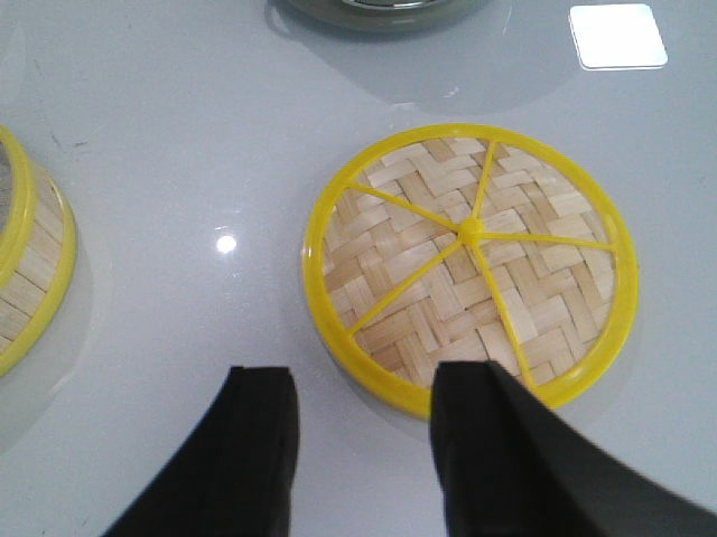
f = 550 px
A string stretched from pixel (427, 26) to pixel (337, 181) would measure 0.177 metres.
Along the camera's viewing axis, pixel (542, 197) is 0.379 metres out.
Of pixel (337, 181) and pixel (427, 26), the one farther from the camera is pixel (427, 26).
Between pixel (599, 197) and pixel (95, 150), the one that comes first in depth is pixel (599, 197).
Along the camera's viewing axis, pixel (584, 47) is 0.486 metres out.
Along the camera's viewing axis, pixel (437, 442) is 0.107 metres out.
